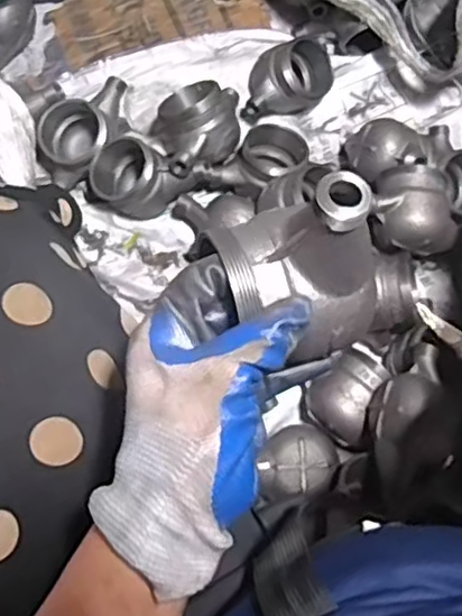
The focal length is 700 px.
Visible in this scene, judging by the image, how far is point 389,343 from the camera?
0.805 m

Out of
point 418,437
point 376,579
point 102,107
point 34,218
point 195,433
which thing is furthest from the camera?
point 102,107

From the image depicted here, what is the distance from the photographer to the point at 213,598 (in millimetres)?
408

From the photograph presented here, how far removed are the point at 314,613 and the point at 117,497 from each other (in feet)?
0.334

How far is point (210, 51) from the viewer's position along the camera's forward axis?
0.895 m

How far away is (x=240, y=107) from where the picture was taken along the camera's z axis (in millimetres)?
885

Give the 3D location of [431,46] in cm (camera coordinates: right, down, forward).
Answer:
(26.4, -34.3, 88.2)

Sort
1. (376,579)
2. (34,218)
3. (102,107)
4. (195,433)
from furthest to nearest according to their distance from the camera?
(102,107), (34,218), (376,579), (195,433)

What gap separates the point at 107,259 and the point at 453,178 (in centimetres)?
43.9

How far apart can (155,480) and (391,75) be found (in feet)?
2.482

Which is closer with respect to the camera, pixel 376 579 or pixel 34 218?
pixel 376 579

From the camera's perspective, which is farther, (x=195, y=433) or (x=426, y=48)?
(x=426, y=48)

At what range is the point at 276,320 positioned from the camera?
0.324m

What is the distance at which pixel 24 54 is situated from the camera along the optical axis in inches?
36.20

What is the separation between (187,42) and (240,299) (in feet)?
2.160

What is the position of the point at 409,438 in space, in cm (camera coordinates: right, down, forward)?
(17.0, 12.1, 68.5)

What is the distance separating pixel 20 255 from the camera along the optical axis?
1.318 feet

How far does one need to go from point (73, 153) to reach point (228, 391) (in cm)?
63.2

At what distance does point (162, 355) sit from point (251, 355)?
41 mm

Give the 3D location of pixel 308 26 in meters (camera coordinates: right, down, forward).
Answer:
(0.104, -0.376, 0.897)

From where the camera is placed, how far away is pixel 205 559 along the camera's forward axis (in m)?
0.317

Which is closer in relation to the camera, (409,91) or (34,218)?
(34,218)

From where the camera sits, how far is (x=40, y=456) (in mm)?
384
